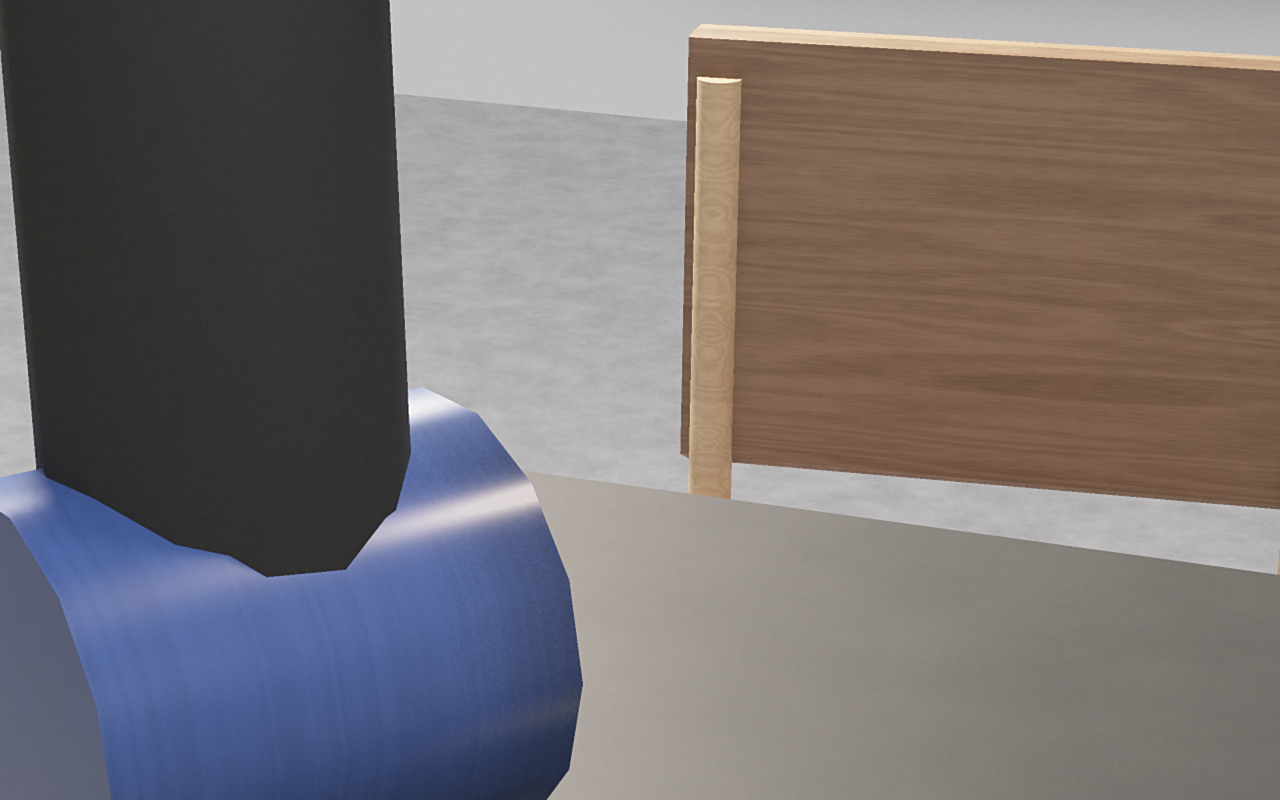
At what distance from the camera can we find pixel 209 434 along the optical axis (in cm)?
58.6

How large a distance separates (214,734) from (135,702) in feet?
0.064

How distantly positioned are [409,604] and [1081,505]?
281.0cm

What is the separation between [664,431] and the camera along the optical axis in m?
3.584

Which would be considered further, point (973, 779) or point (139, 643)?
point (973, 779)

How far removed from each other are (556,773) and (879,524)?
0.550 meters

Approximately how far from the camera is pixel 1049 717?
3.302ft

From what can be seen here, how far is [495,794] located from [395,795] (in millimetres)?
29

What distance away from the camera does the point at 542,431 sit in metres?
3.577

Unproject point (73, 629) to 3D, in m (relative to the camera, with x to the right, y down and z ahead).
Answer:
(-0.114, 0.046, 0.570)

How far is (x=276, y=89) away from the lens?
57.1cm

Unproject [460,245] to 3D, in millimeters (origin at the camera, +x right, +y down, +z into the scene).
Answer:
(-277, -238, 4374)

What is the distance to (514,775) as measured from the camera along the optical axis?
2.085 feet

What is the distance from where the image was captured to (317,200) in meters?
0.582

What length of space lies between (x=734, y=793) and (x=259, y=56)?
44.2 centimetres

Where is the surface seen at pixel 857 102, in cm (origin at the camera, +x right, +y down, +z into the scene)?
(13.4, -18.4, 175.5)

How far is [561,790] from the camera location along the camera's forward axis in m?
0.947

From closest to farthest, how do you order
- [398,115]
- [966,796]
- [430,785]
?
[430,785]
[966,796]
[398,115]

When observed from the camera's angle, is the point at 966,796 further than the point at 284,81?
Yes

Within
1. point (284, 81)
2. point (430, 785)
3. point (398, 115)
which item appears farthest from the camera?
point (398, 115)

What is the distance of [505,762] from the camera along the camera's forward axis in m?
0.632

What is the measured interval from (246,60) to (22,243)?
71mm
